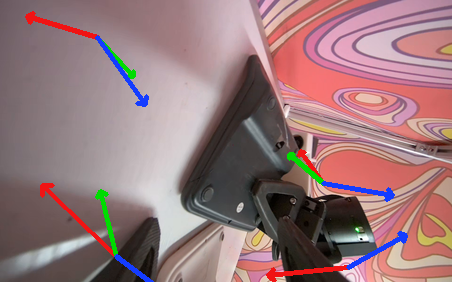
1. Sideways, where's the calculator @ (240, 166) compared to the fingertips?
Right 12 millimetres
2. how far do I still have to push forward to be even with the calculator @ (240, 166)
Roughly 55 millimetres
